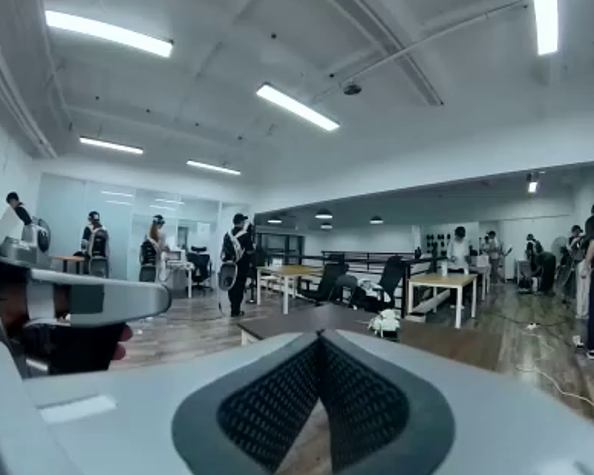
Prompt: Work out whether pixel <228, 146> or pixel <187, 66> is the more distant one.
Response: pixel <228, 146>

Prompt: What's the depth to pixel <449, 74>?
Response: approx. 7.7 feet

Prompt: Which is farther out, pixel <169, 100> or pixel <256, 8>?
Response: pixel <169, 100>

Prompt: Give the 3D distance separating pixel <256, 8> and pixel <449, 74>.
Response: approx. 8.7 feet

